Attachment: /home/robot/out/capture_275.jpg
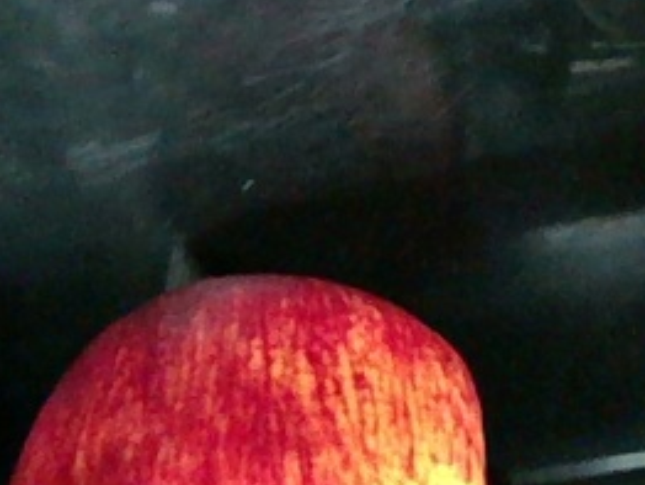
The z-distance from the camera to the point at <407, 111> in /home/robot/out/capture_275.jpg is 16 cm.
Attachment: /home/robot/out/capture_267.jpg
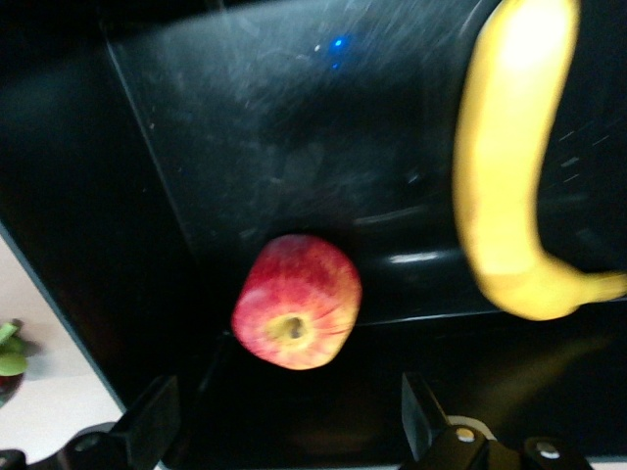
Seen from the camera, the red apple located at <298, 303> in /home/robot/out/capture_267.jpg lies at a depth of 19 cm.
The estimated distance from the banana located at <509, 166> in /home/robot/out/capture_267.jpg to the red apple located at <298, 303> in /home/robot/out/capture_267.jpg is 12 cm.
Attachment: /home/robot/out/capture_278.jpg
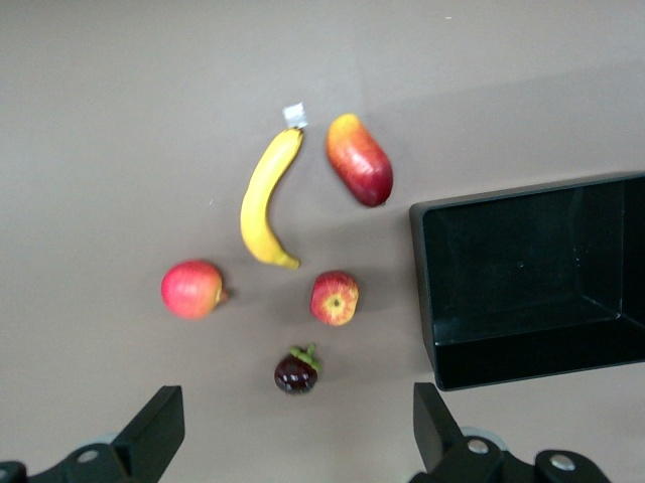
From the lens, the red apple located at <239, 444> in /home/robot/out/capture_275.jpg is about 12 cm away.
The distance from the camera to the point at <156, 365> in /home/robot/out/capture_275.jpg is 13 cm.
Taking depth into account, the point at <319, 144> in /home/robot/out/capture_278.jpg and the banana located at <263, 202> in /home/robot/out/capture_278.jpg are 11 cm apart.
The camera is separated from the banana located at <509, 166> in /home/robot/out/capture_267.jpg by 18 cm.
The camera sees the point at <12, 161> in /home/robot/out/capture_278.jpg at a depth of 52 cm.
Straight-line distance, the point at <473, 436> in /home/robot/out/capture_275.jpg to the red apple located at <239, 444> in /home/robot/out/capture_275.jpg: 4 cm.
